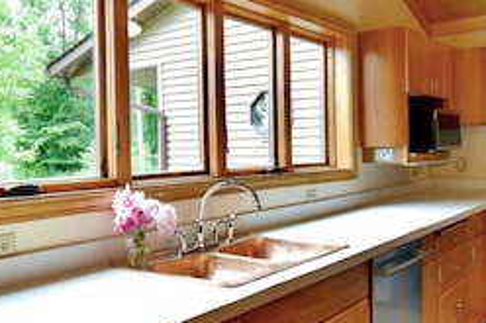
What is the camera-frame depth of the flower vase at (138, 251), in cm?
187.5
